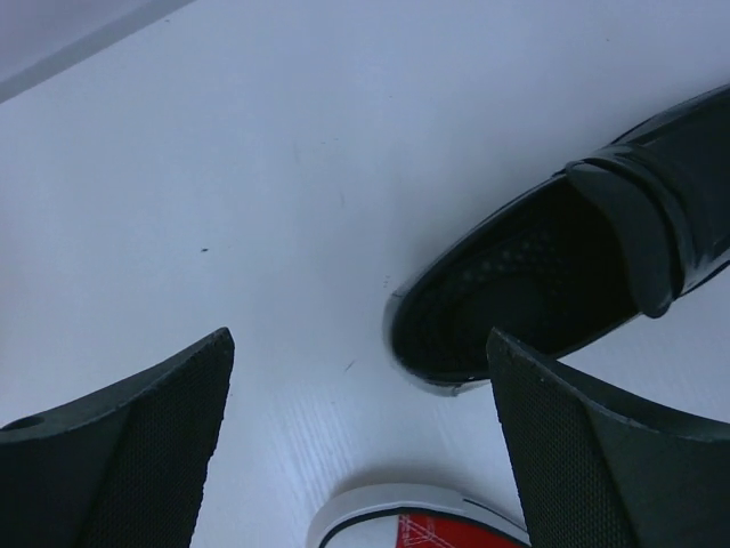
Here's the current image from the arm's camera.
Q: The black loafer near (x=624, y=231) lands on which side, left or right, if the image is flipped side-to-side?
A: Left.
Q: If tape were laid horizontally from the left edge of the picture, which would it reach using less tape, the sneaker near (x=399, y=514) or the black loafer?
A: The sneaker.
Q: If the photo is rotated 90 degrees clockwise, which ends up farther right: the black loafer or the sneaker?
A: The black loafer.
